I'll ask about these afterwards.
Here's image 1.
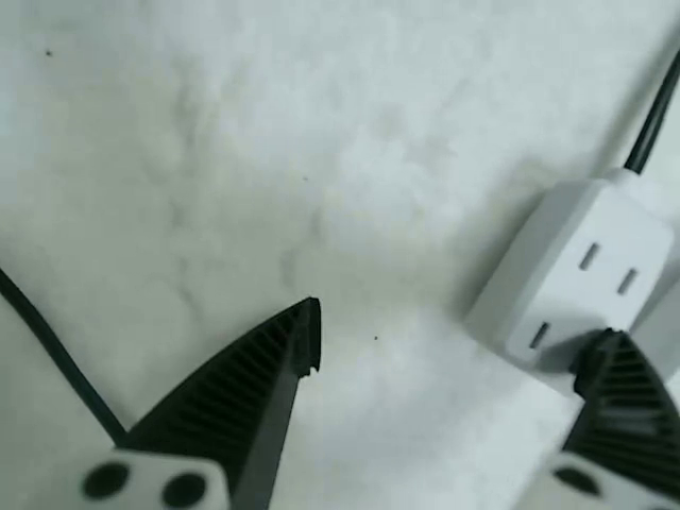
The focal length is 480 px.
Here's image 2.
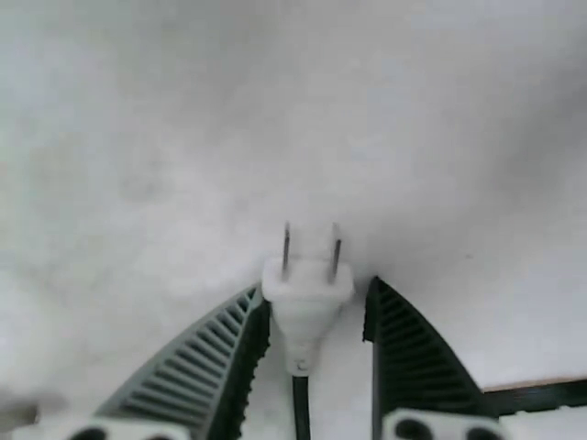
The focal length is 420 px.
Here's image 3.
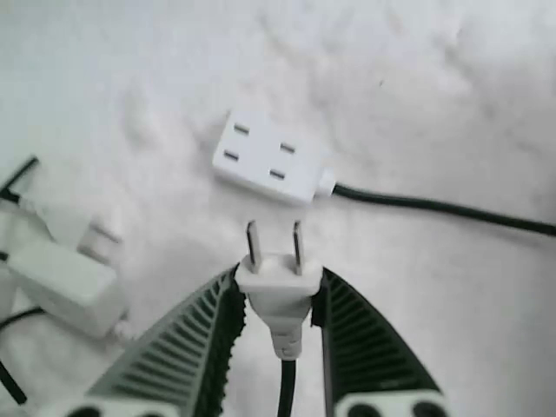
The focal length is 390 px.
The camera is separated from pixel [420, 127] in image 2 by 0.10 m.
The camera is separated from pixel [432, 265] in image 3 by 0.18 m.
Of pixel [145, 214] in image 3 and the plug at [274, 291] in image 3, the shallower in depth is the plug at [274, 291] in image 3.
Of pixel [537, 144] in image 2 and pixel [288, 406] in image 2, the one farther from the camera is pixel [288, 406] in image 2.
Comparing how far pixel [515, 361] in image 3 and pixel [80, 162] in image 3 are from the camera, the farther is pixel [80, 162] in image 3.
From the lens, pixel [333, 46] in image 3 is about 0.18 m away.
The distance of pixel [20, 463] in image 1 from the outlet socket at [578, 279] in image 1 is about 0.16 m.
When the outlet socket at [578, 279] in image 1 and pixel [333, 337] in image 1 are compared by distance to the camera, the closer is the outlet socket at [578, 279] in image 1.
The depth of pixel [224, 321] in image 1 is 0.14 m.
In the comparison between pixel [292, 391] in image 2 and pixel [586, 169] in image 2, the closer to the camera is pixel [586, 169] in image 2.
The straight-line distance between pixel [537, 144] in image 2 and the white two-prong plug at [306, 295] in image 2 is 0.07 m.
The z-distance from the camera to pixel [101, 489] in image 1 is 0.07 m.
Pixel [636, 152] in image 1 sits 0.13 m from the camera.
